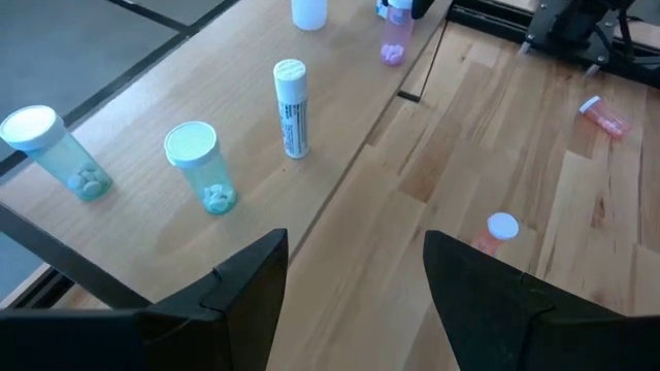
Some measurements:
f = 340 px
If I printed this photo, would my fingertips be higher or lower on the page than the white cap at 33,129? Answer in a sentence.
The fingertips are lower in the photo.

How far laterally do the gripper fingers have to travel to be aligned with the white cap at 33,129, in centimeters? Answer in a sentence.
The left/right gap between the gripper fingers and the white cap at 33,129 measures 17 cm left.

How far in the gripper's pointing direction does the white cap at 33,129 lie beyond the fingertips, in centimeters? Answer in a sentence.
The forward offset of the white cap at 33,129 from the gripper's fingertips along the gripper's pointing direction is 7 cm.

